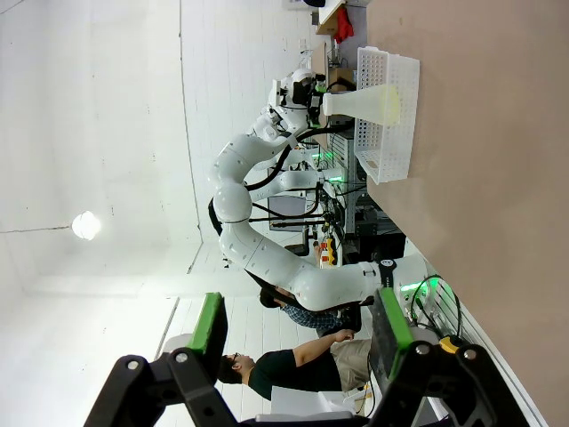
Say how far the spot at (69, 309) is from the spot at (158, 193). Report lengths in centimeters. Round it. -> ~207 centimeters
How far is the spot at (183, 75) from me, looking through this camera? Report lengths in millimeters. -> ~3921 millimeters
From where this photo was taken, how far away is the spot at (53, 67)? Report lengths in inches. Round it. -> ~128 inches
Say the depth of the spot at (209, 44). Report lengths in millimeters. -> ~3840 millimeters
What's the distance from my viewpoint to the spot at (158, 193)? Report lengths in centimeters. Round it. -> ~442 centimeters
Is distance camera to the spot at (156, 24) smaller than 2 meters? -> No
